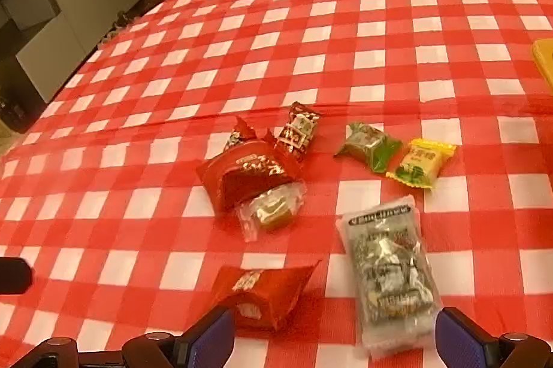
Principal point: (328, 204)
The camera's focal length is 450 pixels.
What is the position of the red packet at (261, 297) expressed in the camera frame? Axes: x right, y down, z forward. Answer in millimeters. (-37, 45, 221)
